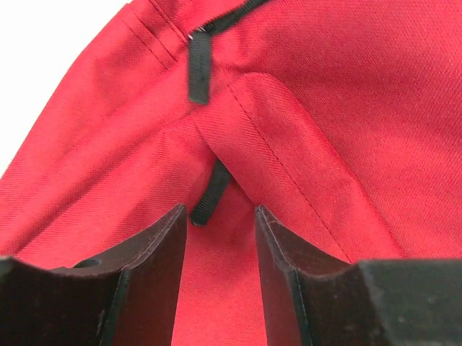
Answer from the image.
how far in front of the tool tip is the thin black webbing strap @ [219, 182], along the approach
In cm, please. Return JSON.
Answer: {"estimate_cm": 2}
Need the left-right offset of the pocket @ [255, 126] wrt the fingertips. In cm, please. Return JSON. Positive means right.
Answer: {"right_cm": 2}
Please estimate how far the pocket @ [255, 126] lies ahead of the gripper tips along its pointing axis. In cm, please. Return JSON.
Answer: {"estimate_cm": 3}
